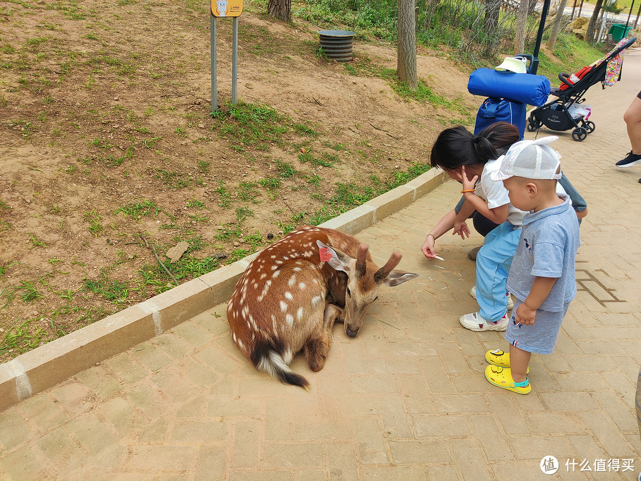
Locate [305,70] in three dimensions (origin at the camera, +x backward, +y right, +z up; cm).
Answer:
(-915, -31, 350)

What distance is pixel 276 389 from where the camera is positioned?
10.9 ft

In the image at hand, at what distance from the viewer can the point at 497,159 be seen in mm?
3834

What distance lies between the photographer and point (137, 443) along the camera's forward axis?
2.88 metres

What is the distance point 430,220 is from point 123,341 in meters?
4.10

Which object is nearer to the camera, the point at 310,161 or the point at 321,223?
the point at 321,223

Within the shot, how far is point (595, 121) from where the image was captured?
1265 centimetres

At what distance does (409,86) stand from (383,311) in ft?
24.2

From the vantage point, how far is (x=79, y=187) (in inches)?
189

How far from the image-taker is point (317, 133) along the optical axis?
284 inches

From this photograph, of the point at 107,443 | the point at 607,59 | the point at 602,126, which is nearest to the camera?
the point at 107,443

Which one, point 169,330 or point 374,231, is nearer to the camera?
point 169,330

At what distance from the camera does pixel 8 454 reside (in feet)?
9.06

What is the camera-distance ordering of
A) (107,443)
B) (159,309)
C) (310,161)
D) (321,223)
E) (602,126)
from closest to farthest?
1. (107,443)
2. (159,309)
3. (321,223)
4. (310,161)
5. (602,126)

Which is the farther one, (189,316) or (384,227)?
(384,227)

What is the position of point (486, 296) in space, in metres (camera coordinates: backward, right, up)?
(-4.02, 1.51, -0.51)

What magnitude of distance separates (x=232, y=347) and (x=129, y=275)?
126cm

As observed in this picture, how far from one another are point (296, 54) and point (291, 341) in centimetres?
824

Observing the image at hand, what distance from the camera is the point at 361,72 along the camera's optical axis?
1014 centimetres

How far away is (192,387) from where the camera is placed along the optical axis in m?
3.30

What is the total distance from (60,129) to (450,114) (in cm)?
780

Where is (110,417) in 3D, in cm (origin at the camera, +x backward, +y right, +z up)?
(-304, -144, -121)

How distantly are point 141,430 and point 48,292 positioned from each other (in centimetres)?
162
